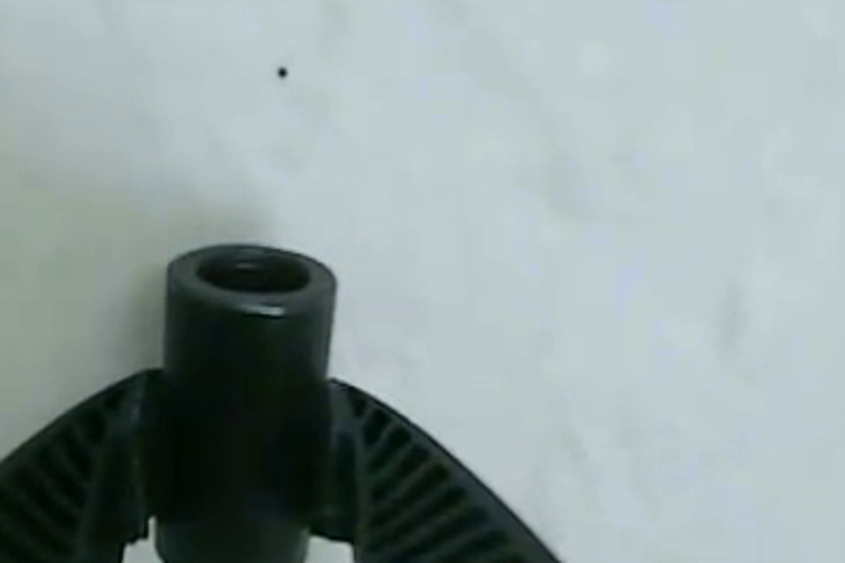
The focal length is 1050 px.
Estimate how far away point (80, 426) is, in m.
0.11
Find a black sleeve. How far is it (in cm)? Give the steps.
Location: (243, 380)
Opposite edges: (155, 419), (337, 415)
Size in pixels = sqrt((337 - 155)^2 + (419 - 415)^2) = 182 px
Physical size: about 2.1 cm
Distance from the camera = focal length * physical size / size in pixels = 1050 * 2.1 / 182 = 12.1 cm
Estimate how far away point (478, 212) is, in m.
0.12
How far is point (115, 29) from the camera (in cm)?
11.6
